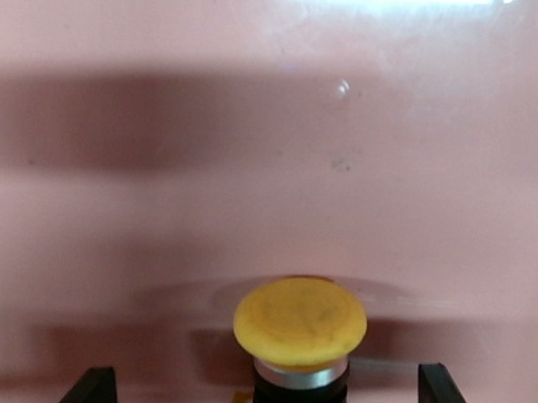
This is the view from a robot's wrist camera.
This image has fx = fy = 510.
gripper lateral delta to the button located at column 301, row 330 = Right 0.010 m.
